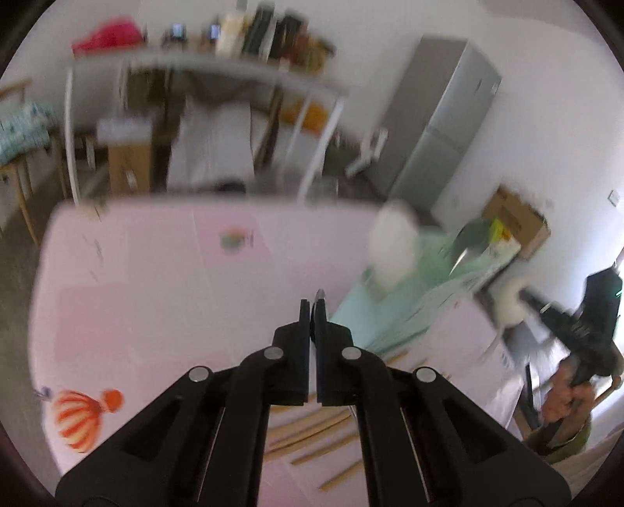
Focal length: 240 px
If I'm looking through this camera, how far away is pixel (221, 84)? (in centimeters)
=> 132.0
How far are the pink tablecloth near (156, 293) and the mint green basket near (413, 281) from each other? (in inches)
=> 9.8
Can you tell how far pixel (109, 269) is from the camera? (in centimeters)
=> 20.3
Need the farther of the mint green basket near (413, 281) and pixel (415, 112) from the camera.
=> pixel (415, 112)
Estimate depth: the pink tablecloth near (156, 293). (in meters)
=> 0.217
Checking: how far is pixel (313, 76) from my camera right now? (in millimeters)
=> 630
